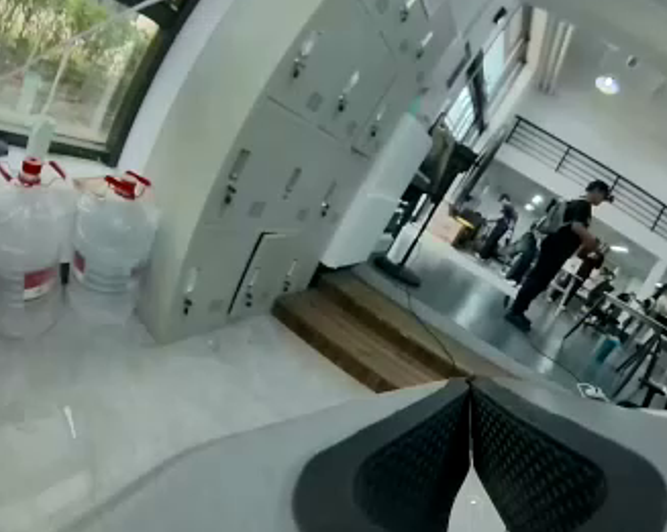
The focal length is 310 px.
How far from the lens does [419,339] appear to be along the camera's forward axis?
5.726ft

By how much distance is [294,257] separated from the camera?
1647mm

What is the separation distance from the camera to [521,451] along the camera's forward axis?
0.223 feet

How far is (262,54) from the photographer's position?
901mm

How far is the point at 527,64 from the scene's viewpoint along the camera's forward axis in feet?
13.660

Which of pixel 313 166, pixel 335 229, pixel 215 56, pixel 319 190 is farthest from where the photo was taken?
pixel 335 229

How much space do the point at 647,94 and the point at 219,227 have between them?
6668 mm

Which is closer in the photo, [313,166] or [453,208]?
[313,166]

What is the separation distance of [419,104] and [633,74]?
537.6 centimetres

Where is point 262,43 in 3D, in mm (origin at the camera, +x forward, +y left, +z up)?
(902, 281, 692)

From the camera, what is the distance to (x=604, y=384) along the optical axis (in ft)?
6.524

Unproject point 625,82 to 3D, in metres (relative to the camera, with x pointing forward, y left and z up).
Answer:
(3.184, -4.897, 3.328)

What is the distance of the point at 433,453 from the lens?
8.3 centimetres

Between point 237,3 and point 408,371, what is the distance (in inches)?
71.03

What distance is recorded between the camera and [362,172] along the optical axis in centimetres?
165.7

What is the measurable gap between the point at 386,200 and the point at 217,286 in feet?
3.707

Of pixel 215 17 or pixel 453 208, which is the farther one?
pixel 453 208

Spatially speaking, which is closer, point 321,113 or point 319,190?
point 321,113

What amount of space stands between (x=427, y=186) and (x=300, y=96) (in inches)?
80.57

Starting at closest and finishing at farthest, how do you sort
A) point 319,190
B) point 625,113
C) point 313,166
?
point 313,166 → point 319,190 → point 625,113

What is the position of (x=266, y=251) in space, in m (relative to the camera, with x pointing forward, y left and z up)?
(1.437, 0.297, 0.060)

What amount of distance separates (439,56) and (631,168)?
5.088m

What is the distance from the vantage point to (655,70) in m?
1.052
